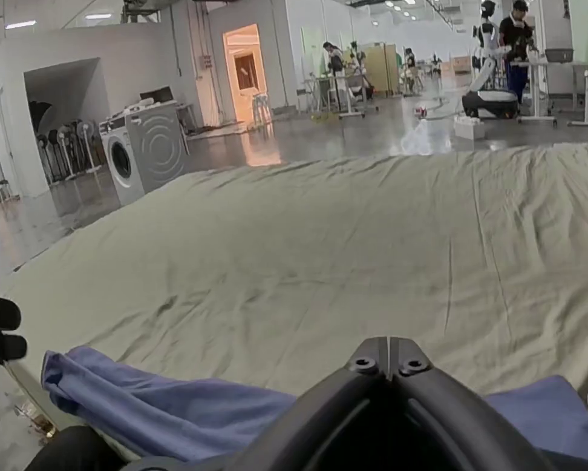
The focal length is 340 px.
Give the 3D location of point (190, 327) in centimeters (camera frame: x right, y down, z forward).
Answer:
(-17.0, 14.6, 53.6)

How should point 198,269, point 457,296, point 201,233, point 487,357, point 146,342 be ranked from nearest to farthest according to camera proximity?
point 487,357 → point 457,296 → point 146,342 → point 198,269 → point 201,233

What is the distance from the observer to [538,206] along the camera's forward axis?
0.582 metres

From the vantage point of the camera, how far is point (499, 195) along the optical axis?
67.6 cm

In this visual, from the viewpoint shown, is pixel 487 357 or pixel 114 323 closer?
pixel 487 357

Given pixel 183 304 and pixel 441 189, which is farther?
pixel 441 189

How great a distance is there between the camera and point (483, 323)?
382 mm

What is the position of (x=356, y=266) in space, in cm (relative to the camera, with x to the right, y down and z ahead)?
(10.5, 5.4, 58.5)

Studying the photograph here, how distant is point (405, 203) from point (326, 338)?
0.435 m

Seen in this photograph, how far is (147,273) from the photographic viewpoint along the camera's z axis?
73.9 cm

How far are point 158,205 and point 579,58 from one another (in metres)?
4.244

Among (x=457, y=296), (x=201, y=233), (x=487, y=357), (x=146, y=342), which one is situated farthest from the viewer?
(x=201, y=233)

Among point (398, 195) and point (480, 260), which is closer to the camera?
point (480, 260)

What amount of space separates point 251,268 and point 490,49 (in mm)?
3949

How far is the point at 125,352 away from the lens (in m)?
0.505

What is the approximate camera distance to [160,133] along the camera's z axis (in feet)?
9.313

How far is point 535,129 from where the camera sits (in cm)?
272.0

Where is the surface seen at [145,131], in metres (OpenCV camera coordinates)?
(-1.297, -0.817, 2.713)

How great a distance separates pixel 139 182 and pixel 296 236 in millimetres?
2476

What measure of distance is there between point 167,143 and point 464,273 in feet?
9.634

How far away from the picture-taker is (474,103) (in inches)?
134.67

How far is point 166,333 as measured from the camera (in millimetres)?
532

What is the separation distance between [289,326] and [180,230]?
558 millimetres
